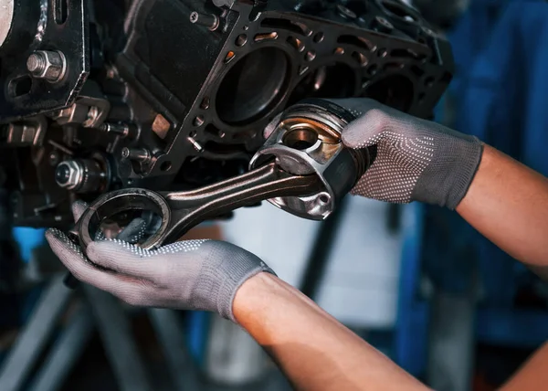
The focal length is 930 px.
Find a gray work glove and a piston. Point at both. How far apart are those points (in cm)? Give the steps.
Gray work glove: pixel (161, 269), depth ≈ 76.1 cm
Piston: pixel (314, 155), depth ≈ 79.9 cm
Difference across the image ≈ 15.9 cm
Depth difference = 79.9 - 76.1 = 3.8 cm
Straight-line distance = √(difference across the image² + depth difference²) = √(15.9² + 3.8²) = 16.3 cm
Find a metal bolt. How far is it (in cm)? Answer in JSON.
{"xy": [47, 65], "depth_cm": 79.9}
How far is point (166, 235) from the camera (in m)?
0.797
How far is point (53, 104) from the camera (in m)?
0.806
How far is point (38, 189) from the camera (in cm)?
94.5
